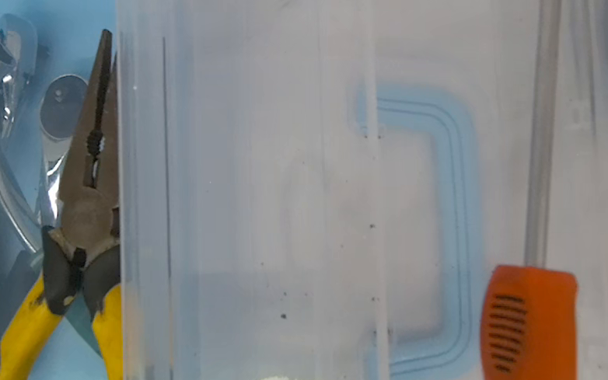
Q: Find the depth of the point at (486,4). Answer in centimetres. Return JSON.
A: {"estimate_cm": 24.6}
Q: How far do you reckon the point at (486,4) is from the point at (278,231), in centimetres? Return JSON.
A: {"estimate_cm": 14.2}
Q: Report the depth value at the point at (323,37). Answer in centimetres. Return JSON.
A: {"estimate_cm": 25.4}
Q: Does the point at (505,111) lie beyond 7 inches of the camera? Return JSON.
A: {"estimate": true}
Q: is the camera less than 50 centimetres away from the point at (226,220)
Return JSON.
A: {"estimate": true}
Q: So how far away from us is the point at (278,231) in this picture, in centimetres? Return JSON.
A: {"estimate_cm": 25.3}
